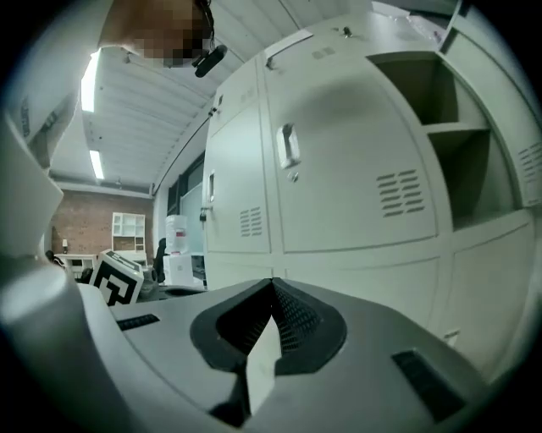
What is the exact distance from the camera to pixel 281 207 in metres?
0.251

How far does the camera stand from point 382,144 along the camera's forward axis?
0.152 m

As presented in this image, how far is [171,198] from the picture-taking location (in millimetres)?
2990

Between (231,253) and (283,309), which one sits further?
(231,253)

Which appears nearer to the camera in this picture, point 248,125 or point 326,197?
point 326,197

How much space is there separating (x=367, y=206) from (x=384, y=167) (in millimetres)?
70

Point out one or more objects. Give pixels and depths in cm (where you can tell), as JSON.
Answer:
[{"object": "open locker", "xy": [448, 151]}, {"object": "shelf", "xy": [457, 127]}, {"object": "shut door", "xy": [338, 169], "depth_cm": 19.4}]

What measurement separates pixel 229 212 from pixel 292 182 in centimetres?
19.1

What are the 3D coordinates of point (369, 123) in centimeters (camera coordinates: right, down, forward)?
(17.0, -16.2, 16.0)

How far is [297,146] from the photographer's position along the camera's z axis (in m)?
0.238

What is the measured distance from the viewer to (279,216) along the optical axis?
0.253m

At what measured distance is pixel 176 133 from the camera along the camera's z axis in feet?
5.694

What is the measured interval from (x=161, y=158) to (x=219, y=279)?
3340 millimetres

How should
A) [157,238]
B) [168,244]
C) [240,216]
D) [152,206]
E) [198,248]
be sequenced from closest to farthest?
[240,216] → [168,244] → [198,248] → [157,238] → [152,206]

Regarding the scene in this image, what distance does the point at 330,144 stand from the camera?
0.659ft

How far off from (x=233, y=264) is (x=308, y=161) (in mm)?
305

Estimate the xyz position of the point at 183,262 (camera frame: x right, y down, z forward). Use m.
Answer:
(-1.035, 0.552, 1.277)

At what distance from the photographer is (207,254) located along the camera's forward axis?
1.312 ft
